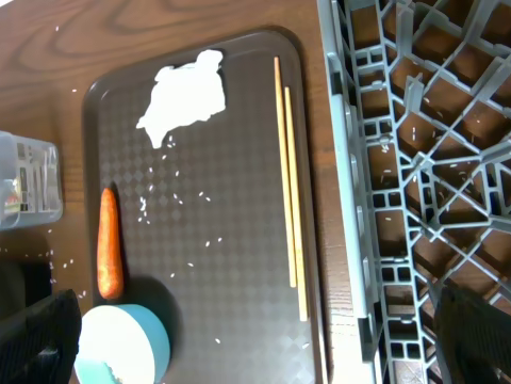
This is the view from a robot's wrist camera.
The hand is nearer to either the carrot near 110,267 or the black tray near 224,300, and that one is the black tray.
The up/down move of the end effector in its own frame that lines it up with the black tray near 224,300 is 7.9 inches down.
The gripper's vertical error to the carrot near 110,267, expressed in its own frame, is 7.4 inches down.
